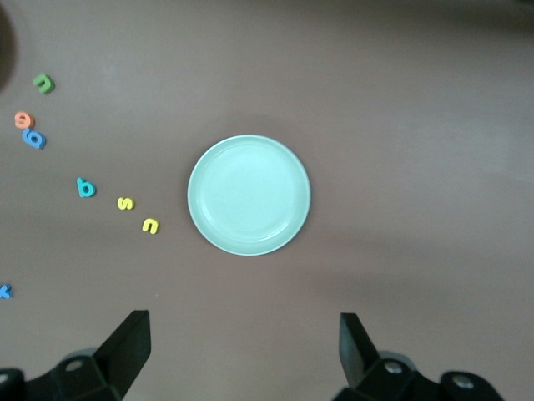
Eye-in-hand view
[request] What is the fingertip distance to the blue plate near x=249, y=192?
[reply] 390 mm.
